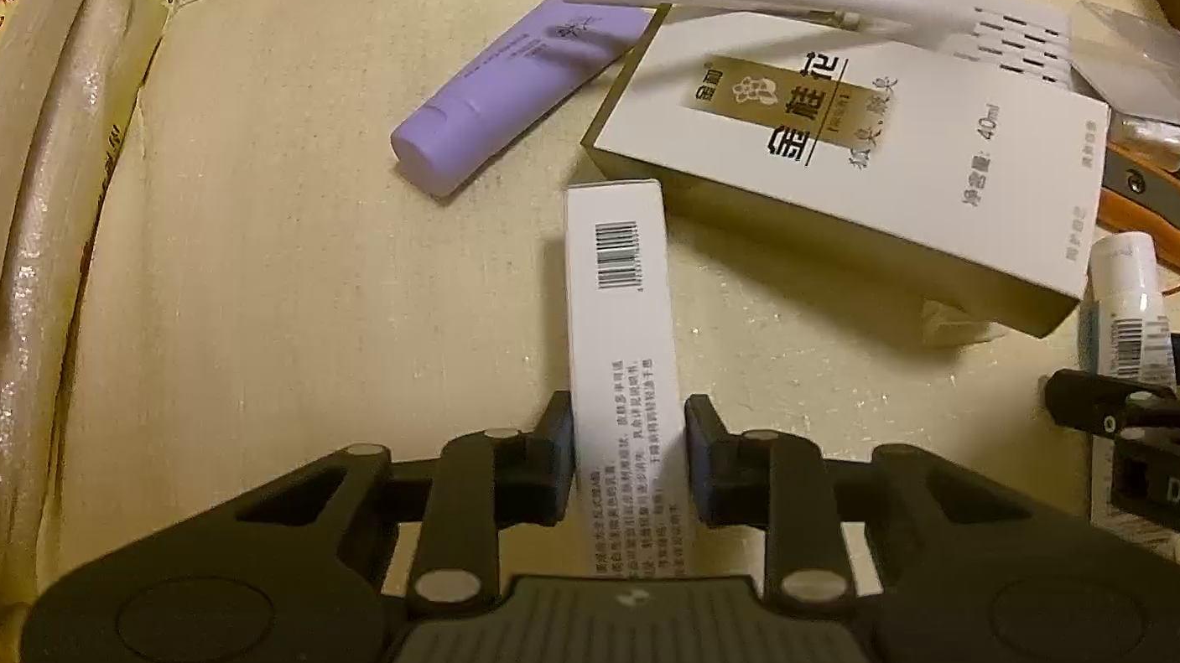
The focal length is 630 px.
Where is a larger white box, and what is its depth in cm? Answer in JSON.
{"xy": [843, 176], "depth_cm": 14.8}
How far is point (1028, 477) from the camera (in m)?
0.17
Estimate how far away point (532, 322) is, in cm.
19.2
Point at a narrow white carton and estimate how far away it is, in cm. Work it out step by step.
Pixel: (621, 327)
Endpoints: (570, 384), (677, 374)
Apparent span = sqrt((677 - 570)^2 + (384 - 374)^2) = 107 px
True span: about 2.4 cm
Depth = focal length * true span / apparent span = 630 * 2.4 / 107 = 14.1 cm
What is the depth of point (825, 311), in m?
0.19
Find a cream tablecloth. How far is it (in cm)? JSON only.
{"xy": [314, 243], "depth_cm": 20.5}
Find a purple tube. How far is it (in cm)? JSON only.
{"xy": [516, 92], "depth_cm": 20.6}
